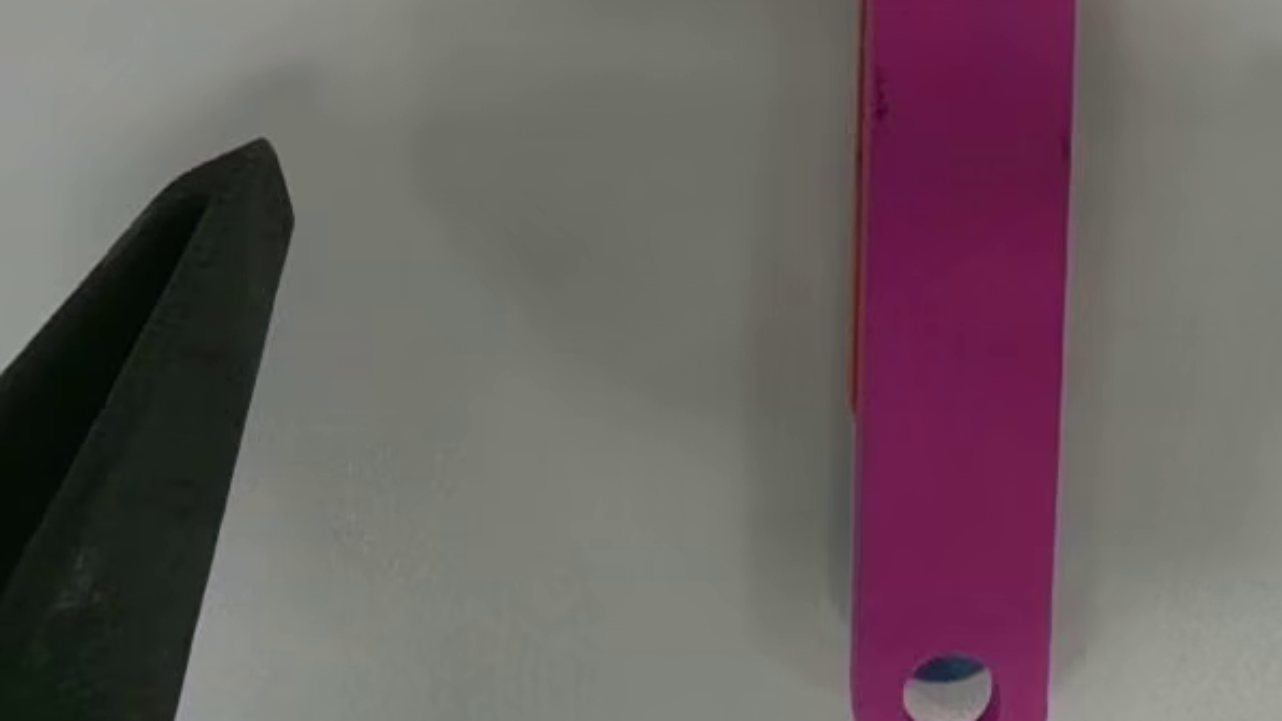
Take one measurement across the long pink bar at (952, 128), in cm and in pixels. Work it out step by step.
Real size ≈ 2.0 cm
Edges: (859, 126), (1067, 132)
Size in the image = √((1067 − 859)² + (132 − 126)²) = 208 px
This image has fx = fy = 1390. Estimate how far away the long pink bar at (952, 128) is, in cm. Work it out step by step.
Depth = focal length × real size / size in the image = 1390 × 2.0 / 208 = 13.4 cm
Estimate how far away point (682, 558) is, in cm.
14.9
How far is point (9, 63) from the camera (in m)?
0.14
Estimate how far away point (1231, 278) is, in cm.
14.7
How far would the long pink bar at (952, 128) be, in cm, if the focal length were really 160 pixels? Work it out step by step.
Depth = focal length × real size / size in the image = 160 × 2.0 / 208 = 1.5 cm
